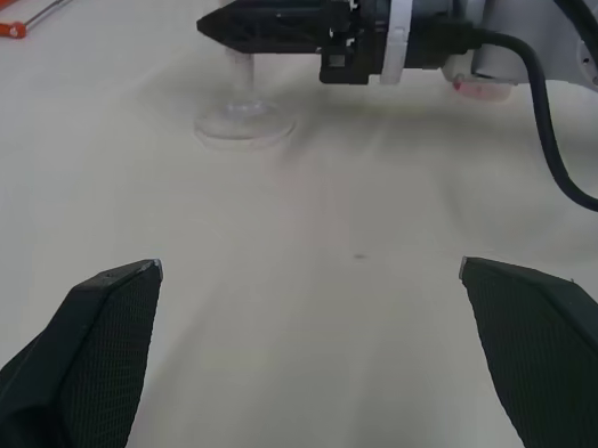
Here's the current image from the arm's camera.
Operator: Please tell me the depth of the spot at (32, 19) as seen from the camera.
Robot: roughly 41.6 cm
Operator: How far does the spot at (346, 425) lie from the point of view of this shot?
Robot: roughly 15.3 cm
Operator: I want to know how far the spot at (567, 385) is from the camera.
Robot: roughly 6.9 cm
